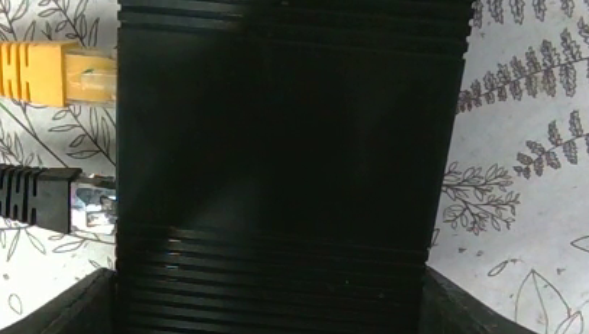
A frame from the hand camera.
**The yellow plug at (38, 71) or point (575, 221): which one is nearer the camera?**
The yellow plug at (38, 71).

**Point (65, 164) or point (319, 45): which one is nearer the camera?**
Point (319, 45).

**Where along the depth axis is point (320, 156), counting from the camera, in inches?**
4.9 in.

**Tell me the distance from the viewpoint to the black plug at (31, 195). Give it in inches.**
5.4 in.

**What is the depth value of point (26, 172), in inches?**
5.4 in.

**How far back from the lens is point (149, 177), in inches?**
4.9 in.

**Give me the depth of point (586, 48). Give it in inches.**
5.6 in.

